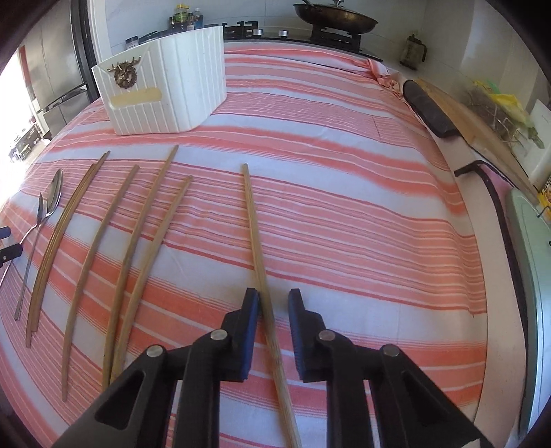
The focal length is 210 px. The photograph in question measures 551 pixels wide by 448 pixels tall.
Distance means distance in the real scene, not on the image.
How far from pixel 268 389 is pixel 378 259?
0.378ft

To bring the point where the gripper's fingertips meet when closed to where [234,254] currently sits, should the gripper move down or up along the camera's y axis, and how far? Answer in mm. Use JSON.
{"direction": "up", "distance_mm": 26}

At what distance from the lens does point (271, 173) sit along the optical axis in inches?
7.10

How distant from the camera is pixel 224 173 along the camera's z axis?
18.0 cm

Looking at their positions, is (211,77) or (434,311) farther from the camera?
(211,77)

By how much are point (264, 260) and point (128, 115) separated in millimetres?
259

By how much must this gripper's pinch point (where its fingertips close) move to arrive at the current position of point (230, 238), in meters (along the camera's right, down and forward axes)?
(-0.030, -0.036, 0.018)

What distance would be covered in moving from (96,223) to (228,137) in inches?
6.37

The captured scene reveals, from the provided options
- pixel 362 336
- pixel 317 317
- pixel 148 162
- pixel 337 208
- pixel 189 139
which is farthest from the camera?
pixel 189 139

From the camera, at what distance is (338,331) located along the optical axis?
0.116 meters

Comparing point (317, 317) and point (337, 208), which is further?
point (337, 208)

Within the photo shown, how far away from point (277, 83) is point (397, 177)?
272 millimetres

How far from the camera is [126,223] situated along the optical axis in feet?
0.491

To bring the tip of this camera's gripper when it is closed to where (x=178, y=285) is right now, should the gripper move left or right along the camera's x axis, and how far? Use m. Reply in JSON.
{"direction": "left", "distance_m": 0.063}

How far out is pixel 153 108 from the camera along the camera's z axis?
0.611ft

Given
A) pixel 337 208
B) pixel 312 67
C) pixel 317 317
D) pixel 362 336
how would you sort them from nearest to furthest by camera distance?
1. pixel 317 317
2. pixel 362 336
3. pixel 337 208
4. pixel 312 67

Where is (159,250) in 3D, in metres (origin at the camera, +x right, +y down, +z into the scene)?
(-0.082, 0.009, 0.139)

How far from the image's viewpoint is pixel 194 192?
6.60 inches

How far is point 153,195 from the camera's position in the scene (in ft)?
0.542

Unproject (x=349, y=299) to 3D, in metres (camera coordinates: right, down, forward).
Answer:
(0.050, 0.039, 0.126)

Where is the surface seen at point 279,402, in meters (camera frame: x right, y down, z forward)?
(0.004, 0.093, 0.093)

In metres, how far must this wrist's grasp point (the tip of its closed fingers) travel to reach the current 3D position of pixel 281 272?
0.017

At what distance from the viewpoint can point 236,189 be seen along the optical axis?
170mm

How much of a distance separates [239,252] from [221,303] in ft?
0.119

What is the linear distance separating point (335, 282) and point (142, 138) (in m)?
0.275

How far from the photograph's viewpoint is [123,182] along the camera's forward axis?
0.174m

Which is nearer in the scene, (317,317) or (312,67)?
(317,317)
